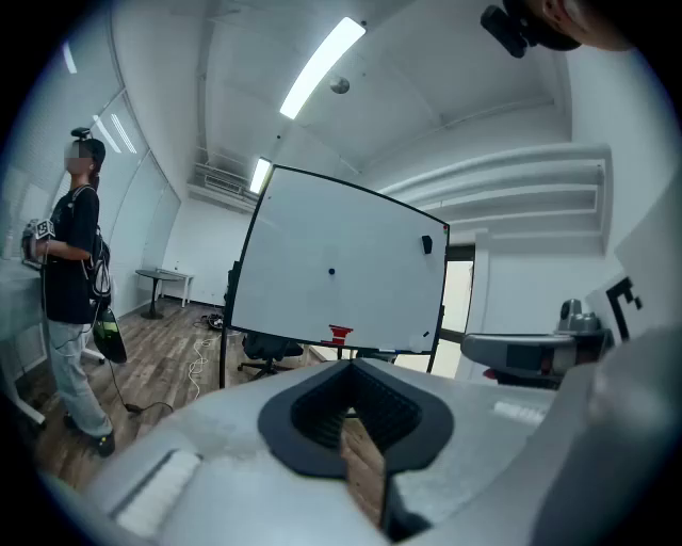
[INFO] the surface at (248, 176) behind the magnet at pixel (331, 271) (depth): 7.2 ft
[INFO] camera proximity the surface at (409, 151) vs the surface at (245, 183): The surface at (409, 151)
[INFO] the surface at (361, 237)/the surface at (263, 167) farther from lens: The surface at (263, 167)
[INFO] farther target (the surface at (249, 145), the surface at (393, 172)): The surface at (249, 145)
